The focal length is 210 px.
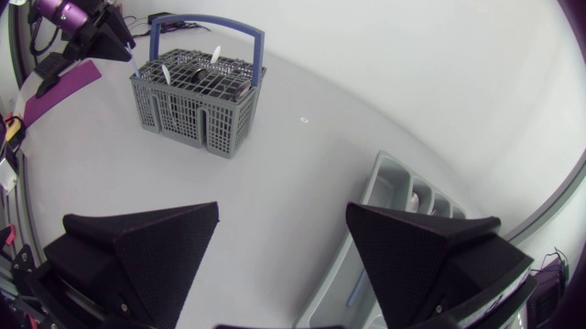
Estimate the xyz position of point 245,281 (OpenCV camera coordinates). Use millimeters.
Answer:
(-50, 167, 231)

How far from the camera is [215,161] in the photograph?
35.0 centimetres

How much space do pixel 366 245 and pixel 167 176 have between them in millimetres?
317

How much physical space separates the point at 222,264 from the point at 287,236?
4.08 inches

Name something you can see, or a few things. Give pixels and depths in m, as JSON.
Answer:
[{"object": "grey organizer", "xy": [402, 186], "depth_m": 0.369}, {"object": "basket", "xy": [198, 100], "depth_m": 0.279}]

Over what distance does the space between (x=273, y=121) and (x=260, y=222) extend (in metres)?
0.24

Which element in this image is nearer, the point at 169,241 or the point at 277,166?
the point at 169,241

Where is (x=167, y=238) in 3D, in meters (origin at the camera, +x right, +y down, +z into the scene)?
(-0.043, 0.031, 0.062)

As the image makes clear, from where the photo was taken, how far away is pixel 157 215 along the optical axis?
0.07m

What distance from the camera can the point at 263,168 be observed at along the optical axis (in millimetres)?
365

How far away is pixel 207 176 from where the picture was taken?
0.32 m

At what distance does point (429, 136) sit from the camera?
22.81 inches

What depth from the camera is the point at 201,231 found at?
9.0cm

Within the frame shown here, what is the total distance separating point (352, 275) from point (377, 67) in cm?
58.2

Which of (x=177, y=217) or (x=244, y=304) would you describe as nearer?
(x=177, y=217)

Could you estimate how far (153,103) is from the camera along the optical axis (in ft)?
0.99

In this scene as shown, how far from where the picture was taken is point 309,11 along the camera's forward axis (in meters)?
0.58

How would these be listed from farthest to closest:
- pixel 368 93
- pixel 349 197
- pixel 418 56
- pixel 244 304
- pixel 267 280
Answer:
pixel 368 93 > pixel 418 56 > pixel 349 197 > pixel 267 280 > pixel 244 304
